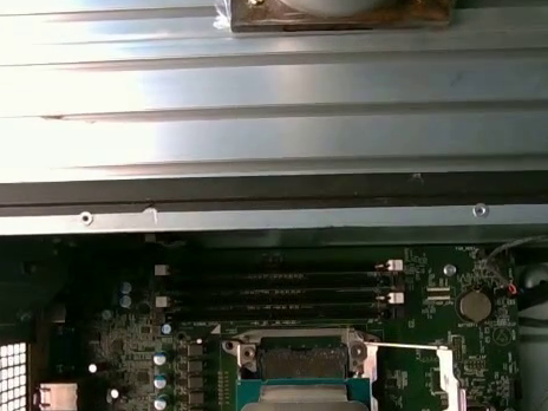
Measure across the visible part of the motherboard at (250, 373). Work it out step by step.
True span ≈ 28.5 cm
Opposite edges: (85, 373), (517, 373)
Span in pixels = 517 - 85 = 432 px
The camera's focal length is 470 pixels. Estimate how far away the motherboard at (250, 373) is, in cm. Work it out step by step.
Depth = focal length * true span / span in pixels = 470 * 28.5 / 432 = 31.0 cm
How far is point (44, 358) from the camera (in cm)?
29.0
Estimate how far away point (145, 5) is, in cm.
33.8
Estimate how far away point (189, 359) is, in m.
0.31
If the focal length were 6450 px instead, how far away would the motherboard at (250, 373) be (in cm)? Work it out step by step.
Depth = focal length * true span / span in pixels = 6450 * 28.5 / 432 = 425.5 cm
